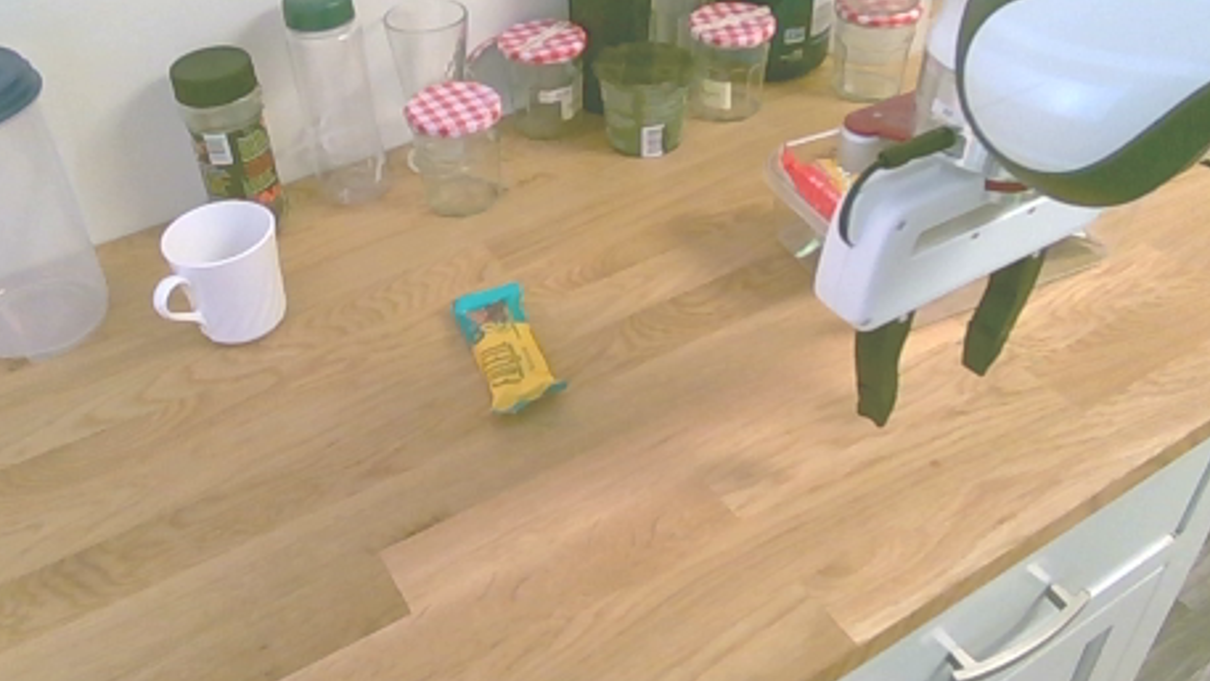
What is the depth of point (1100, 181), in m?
0.37
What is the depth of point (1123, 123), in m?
0.35
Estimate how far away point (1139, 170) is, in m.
0.36
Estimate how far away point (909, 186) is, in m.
0.50
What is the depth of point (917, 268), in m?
0.52
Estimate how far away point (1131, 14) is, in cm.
33.7
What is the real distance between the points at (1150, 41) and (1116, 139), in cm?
3.5
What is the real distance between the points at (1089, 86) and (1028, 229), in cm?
23.1
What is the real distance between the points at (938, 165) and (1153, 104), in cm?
17.3
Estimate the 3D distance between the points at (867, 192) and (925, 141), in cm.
4.0
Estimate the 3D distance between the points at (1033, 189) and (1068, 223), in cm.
8.1
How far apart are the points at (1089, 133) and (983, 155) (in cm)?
14.5
